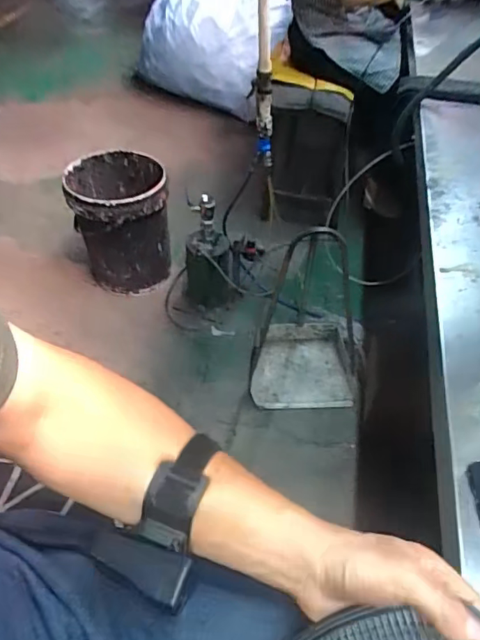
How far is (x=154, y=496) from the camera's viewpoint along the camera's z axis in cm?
32.6

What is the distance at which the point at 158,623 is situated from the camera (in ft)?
1.133

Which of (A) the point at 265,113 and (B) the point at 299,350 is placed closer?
(A) the point at 265,113

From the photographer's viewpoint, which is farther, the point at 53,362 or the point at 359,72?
the point at 359,72

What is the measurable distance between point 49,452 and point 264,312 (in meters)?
1.423

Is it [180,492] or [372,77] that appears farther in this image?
[372,77]

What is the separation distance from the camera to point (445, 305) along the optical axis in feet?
2.389

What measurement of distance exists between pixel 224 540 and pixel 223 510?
0.066 feet

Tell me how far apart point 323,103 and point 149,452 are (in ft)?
6.247

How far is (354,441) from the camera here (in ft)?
4.648

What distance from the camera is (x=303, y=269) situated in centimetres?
193.4

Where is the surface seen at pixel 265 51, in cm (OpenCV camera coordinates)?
(6.9, -65.0, 130.7)

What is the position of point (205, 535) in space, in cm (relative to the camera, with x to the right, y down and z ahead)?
(-2.4, 14.9, 32.7)

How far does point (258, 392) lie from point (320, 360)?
297 millimetres

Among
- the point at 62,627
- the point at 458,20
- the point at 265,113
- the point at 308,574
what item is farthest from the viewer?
the point at 458,20

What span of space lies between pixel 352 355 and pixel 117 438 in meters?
1.397

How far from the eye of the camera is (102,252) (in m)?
1.865

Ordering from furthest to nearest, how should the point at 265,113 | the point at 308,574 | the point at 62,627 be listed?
the point at 265,113 > the point at 62,627 > the point at 308,574

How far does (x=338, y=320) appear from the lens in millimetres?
1747

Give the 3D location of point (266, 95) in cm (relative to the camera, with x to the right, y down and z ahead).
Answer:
(7.5, -58.4, 139.2)

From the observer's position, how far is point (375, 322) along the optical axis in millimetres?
1989

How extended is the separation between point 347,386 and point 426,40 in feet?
3.738

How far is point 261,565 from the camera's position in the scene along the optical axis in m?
0.317
